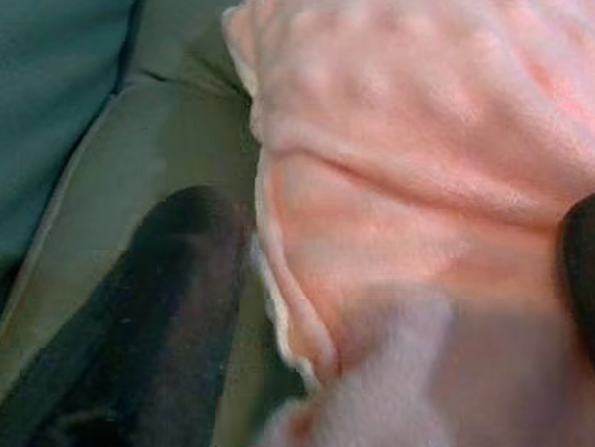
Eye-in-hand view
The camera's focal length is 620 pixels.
Judging by eye, the spot at pixel <333, 232> is 11.6 cm from the camera.
The range from the camera to the spot at pixel <435, 22> is 12.9 cm.
The distance from the camera to the spot at pixel <423, 342> is 9.1 cm.
The picture puts the spot at pixel <482, 136> at a depth of 11.2 cm.
Of the spot at pixel <38, 171> and the spot at pixel <313, 19>, the lower depth value goes to the spot at pixel <313, 19>.
